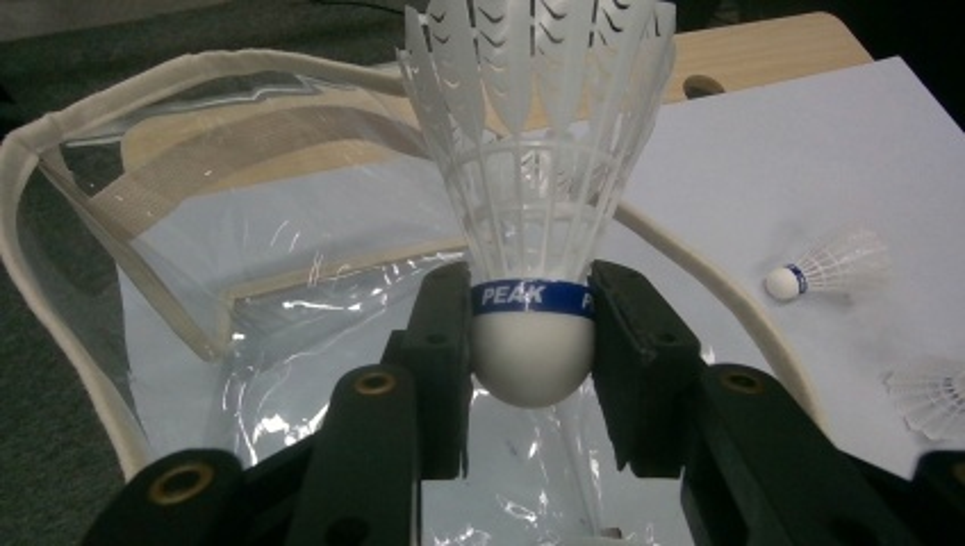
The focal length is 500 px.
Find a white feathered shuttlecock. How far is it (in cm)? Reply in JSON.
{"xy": [927, 385], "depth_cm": 39.7}
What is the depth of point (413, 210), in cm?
38.7
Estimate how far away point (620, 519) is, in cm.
32.3
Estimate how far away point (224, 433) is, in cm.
30.9
